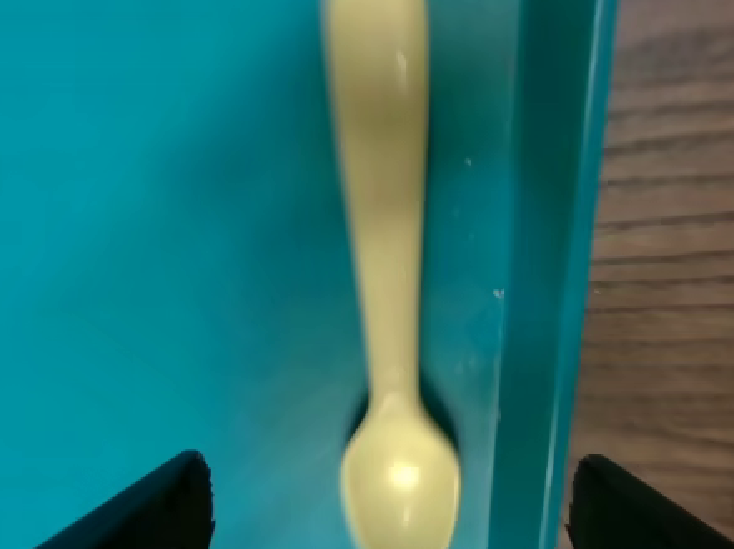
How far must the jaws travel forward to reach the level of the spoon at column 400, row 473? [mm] 40 millimeters
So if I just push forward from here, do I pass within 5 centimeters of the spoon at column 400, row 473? yes
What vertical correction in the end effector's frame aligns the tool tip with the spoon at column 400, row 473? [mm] down: 35 millimeters
